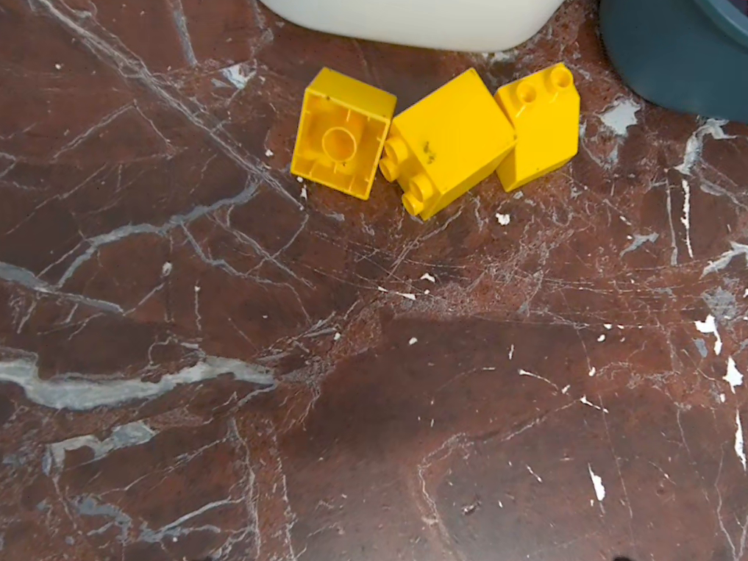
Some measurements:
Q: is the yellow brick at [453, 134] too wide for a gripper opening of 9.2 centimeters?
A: nope
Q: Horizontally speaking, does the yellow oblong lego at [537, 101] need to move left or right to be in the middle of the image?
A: left
